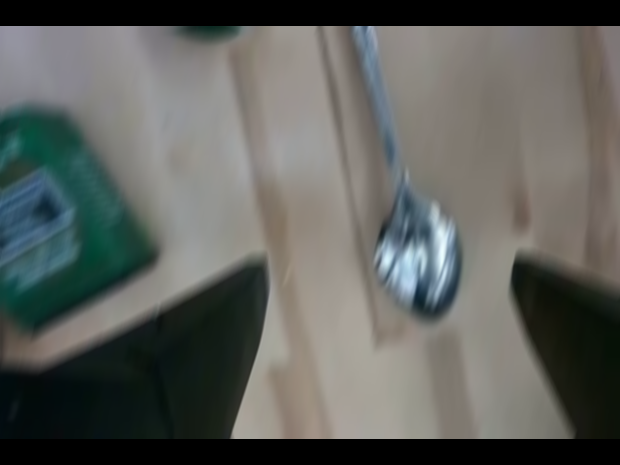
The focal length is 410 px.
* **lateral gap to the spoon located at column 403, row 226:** right: 1cm
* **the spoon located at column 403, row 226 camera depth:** 19cm
